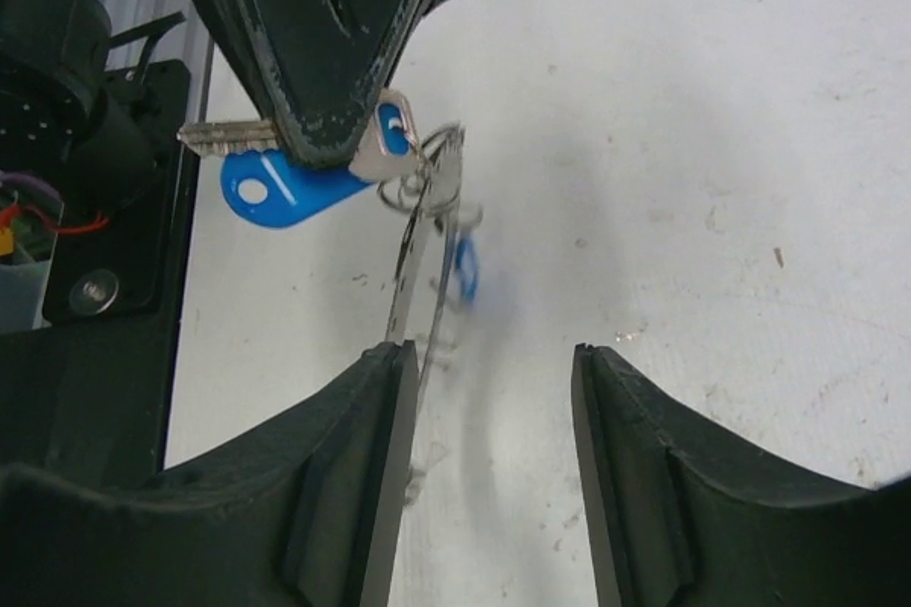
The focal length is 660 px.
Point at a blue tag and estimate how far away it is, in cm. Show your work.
Pixel: (302, 190)
Edges: (281, 227), (298, 167)
Span in pixels = sqrt((298 - 281)^2 + (227 - 167)^2) = 62 px
Actual span ≈ 1.4 cm
Distance = focal length * actual span / span in pixels = 660 * 1.4 / 62 = 14.9 cm
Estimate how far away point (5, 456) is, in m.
0.356
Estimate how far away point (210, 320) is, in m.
0.385
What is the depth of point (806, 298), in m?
0.354
